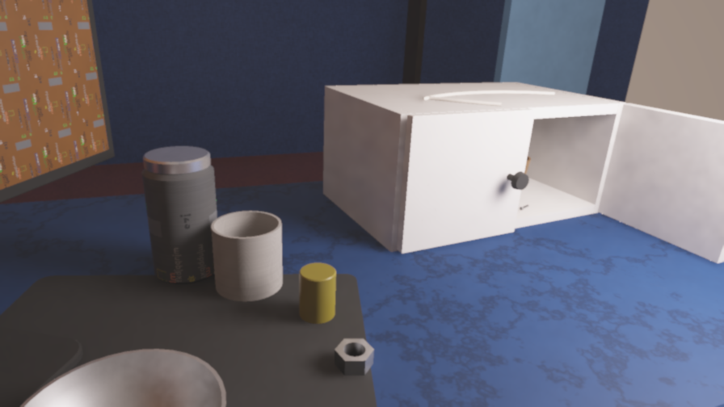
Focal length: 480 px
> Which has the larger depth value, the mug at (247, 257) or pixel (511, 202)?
Farther: pixel (511, 202)
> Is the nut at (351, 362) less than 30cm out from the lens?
No.
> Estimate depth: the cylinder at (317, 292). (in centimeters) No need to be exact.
Its depth is about 50cm.
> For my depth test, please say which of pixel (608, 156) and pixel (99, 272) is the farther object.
My answer is pixel (608, 156).
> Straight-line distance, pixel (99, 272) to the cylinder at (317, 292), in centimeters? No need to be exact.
Close to 29cm.
